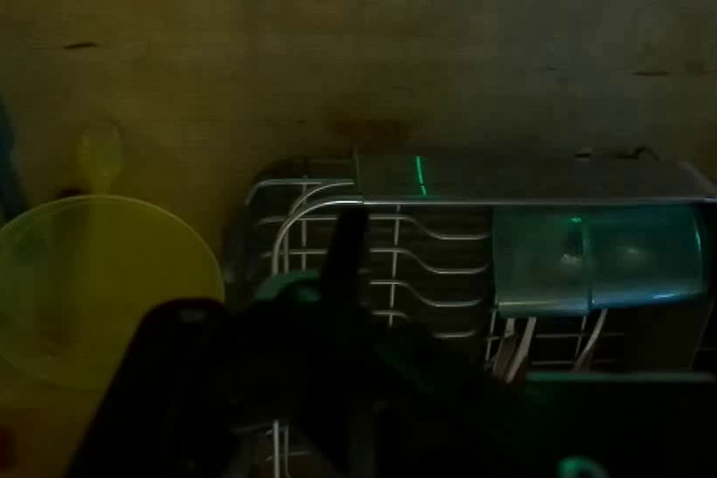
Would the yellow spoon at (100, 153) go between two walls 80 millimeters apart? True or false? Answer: true
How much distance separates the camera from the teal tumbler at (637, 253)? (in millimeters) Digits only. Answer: 470
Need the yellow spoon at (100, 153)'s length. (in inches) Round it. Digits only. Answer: 2
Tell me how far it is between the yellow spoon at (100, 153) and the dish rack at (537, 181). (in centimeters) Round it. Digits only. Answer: 33
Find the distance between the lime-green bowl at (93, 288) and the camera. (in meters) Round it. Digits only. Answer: 0.54
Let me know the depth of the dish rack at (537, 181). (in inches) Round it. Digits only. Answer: 19
